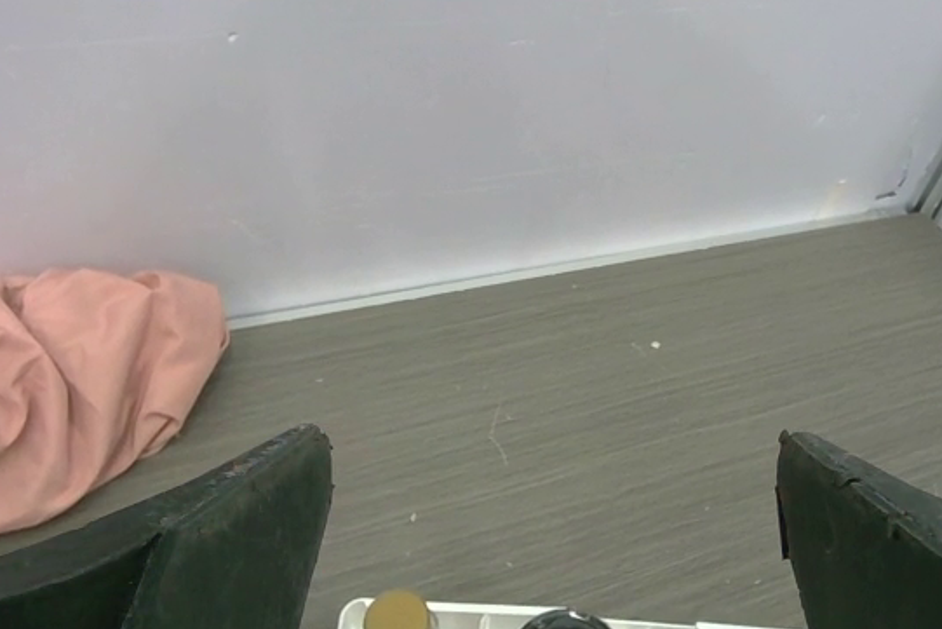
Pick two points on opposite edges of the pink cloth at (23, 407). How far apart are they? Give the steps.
Actual span ≈ 16.7 cm
Edges: (10, 278), (36, 524)
Span in pixels = √((36 − 10)² + (524 − 278)²) = 247 px
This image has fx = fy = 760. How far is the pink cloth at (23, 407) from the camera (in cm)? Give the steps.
Depth = focal length × actual span / span in pixels = 760 × 16.7 / 247 = 51.4 cm
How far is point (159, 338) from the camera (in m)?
0.53
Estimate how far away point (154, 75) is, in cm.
48.1
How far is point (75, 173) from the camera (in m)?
0.51
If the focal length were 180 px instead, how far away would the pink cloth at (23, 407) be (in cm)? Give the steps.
Depth = focal length × actual span / span in pixels = 180 × 16.7 / 247 = 12.2 cm
